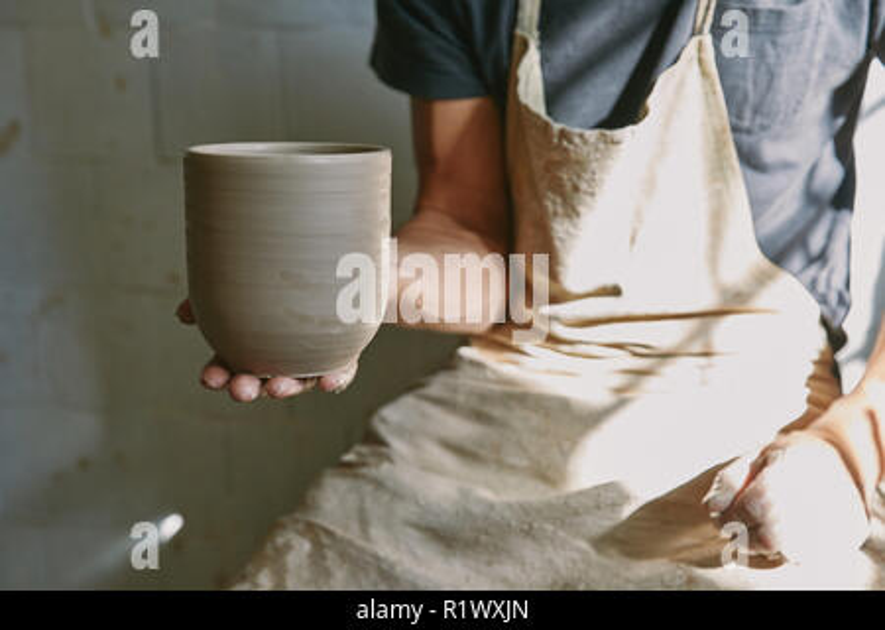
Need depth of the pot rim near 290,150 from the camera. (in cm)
105.9 cm
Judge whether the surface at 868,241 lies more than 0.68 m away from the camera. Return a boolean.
true
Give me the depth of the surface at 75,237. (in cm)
155.4 cm
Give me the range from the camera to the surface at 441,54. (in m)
1.264 m
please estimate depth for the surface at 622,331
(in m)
1.208 m
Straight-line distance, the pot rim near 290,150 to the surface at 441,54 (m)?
0.244 m
